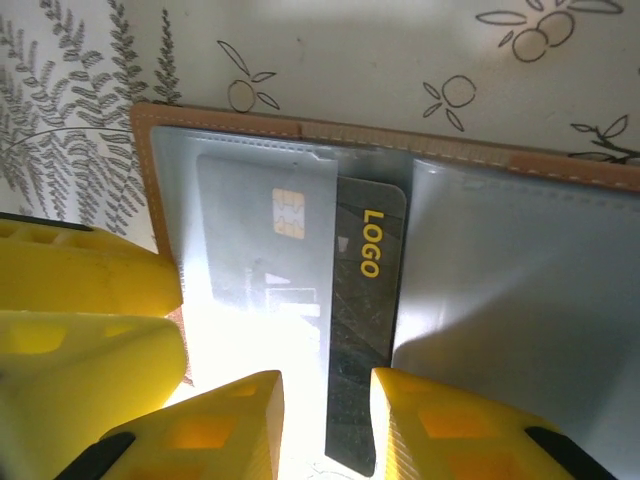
Is the spot at (67, 102) in front of the spot at (469, 401), as seen from the camera? Return JSON. -> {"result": false}
What's the distance from my viewpoint to the dark card at pixel (365, 300)? [centimetres] Roughly is fine. Return JSON. -> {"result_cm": 9}
Need to know if the spot at (588, 93) is further from the camera than the spot at (79, 248). Return JSON. -> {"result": false}
distance the spot at (79, 248) and the dark card at pixel (365, 300)
[centimetres] Roughly is fine. Return JSON. -> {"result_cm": 9}
How far is the spot at (356, 195) from where the picture was taken? [centimetres] Roughly is fine. Return JSON. -> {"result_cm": 8}
Could you work out the distance between the spot at (469, 401) and the spot at (421, 264)? [centimetres] Roughly is fine. Return JSON. -> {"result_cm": 3}
I'd like to know the distance between the spot at (467, 235) and the spot at (588, 93). [centimetres] Roughly is fine. Return JSON. -> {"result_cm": 3}
Tell me the distance between the camera and the spot at (421, 264). [centimetres] Roughly is fine. Return JSON. -> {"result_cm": 8}
